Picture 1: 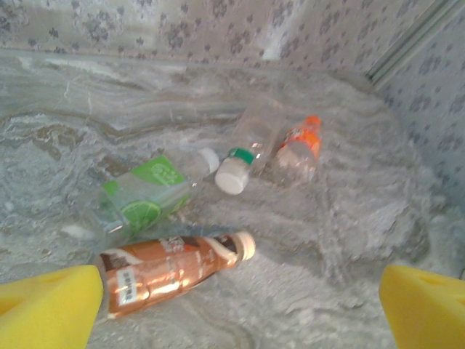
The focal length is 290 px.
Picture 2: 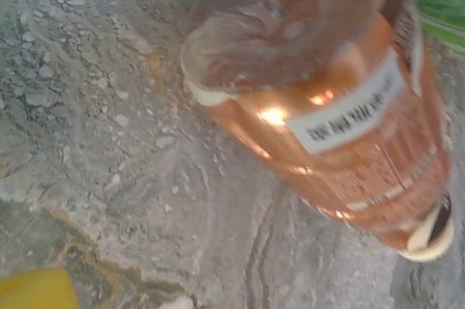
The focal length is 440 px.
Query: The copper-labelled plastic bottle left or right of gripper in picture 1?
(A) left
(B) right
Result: (A) left
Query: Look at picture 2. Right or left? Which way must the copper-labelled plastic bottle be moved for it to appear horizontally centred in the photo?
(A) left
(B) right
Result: (A) left
